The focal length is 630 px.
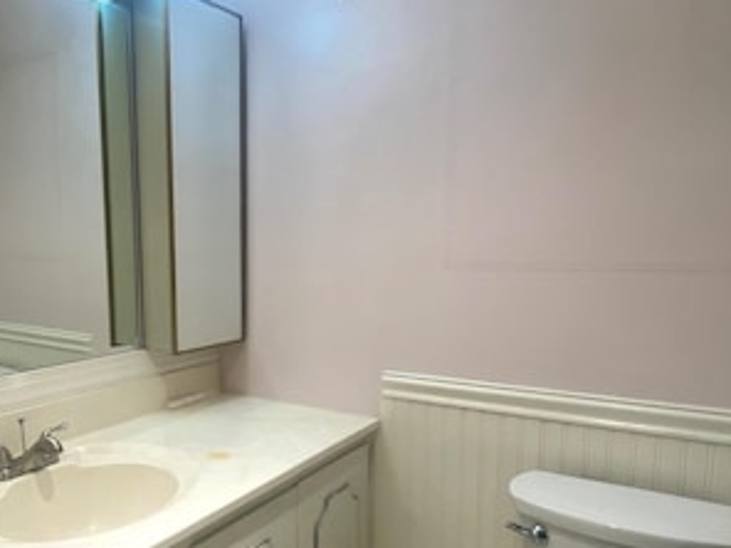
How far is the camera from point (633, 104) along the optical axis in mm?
1493

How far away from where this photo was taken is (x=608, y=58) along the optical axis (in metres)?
1.51

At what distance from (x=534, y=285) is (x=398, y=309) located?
334 mm

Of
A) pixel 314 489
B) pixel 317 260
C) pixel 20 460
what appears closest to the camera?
pixel 20 460

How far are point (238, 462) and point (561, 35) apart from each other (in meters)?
1.17

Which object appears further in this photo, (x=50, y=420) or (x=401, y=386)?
(x=401, y=386)

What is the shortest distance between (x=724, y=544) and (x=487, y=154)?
3.00 ft

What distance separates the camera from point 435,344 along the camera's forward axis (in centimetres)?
168

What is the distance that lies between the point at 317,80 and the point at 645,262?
0.92 meters

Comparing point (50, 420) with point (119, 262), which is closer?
point (50, 420)

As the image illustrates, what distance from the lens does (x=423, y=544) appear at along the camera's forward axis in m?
1.70

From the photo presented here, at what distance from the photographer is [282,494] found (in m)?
1.36

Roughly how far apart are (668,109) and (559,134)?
0.65 ft

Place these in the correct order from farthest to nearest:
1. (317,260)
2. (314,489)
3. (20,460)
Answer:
(317,260) > (314,489) > (20,460)

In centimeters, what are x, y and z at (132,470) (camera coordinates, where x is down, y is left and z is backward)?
(45, 53, -133)

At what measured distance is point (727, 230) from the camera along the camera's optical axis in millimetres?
1439

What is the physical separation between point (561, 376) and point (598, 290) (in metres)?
0.21

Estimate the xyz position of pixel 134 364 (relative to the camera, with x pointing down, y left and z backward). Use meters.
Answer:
(0.26, 0.66, -1.67)

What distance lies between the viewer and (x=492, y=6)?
5.23ft

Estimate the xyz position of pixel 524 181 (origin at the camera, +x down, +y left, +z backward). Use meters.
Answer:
(-0.20, -0.34, -1.57)

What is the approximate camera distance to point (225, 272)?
6.01 ft

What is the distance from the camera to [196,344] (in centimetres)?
173
